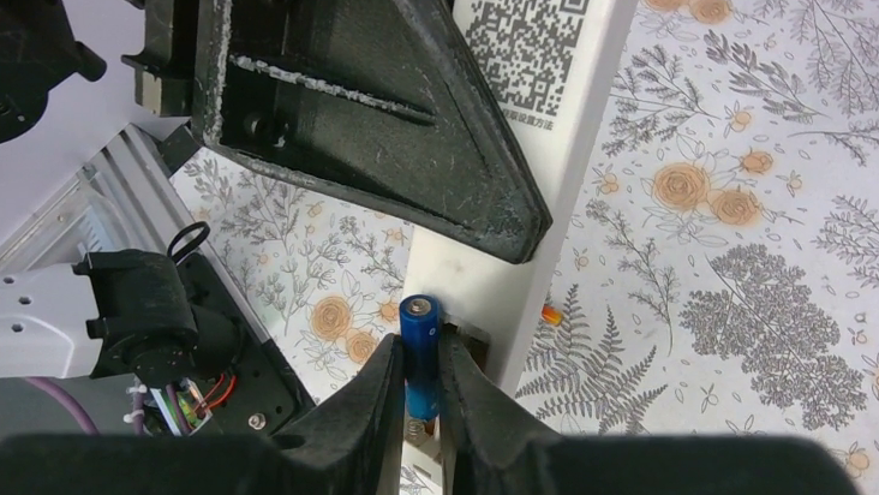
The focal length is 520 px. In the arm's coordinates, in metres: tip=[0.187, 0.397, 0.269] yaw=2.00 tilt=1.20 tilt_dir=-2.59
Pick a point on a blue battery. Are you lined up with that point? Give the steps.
Blue battery: pixel (418, 321)
Spot straight below the gripper: (532, 405)
Error right in the picture ~ 0.006 m (as if seen from straight overhead; perspective puts the point's pixel left of the landing spot)
Error up in the picture ~ 0.003 m
Picture right, in the arm's axes = (cos(yaw), sin(yaw)) = (cos(2.00), sin(2.00)) = (-0.416, 0.909)
Picture up, in the arm's axes = (-sin(yaw), cos(yaw)) = (-0.909, -0.416)
Move = error right * picture right + error up * picture up = 0.006 * (-0.416, 0.909) + 0.003 * (-0.909, -0.416) = (-0.005, 0.004) m
New position = tip + move = (0.187, 0.397) + (-0.005, 0.004) = (0.182, 0.401) m
Distance to move = sqrt((-0.005)**2 + 0.004**2) = 0.006 m
Lined up (within 0.02 m)? 0.006 < 0.02, so yes
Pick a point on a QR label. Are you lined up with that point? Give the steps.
QR label: pixel (534, 35)
Spot straight below the gripper: (532, 405)
Error right in the picture ~ 0.042 m
Error up in the picture ~ 0.052 m
Picture right, in the arm's axes = (cos(yaw), sin(yaw)) = (cos(2.00), sin(2.00)) = (-0.416, 0.909)
Picture up, in the arm's axes = (-sin(yaw), cos(yaw)) = (-0.909, -0.416)
Move = error right * picture right + error up * picture up = 0.042 * (-0.416, 0.909) + 0.052 * (-0.909, -0.416) = (-0.065, 0.017) m
New position = tip + move = (0.187, 0.397) + (-0.065, 0.017) = (0.122, 0.414) m
Distance to move = sqrt((-0.065)**2 + 0.017**2) = 0.067 m
Lined up (within 0.02 m)? 0.067 >= 0.02, so no
